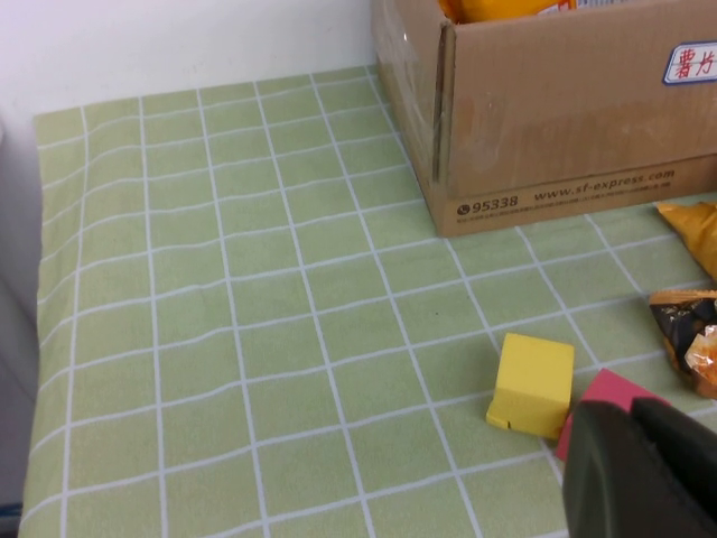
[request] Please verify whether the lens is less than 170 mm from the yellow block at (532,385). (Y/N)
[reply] N
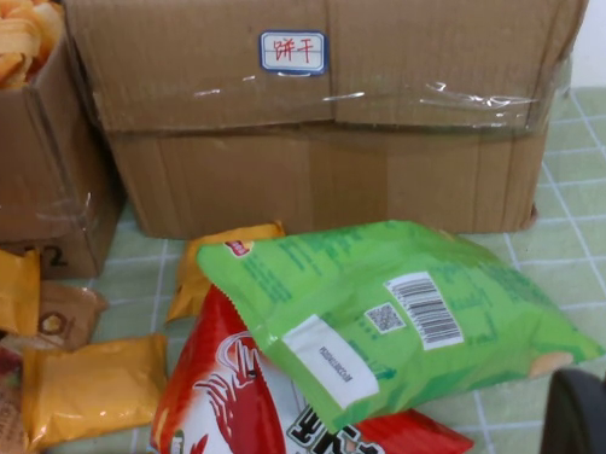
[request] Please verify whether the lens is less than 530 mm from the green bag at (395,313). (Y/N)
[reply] Y
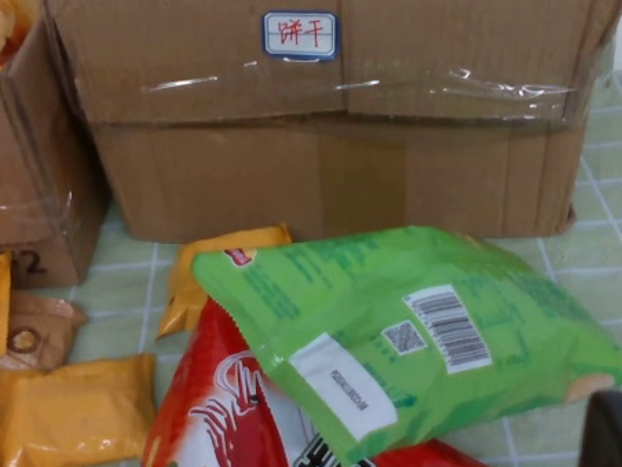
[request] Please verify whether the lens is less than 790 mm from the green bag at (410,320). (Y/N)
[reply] Y
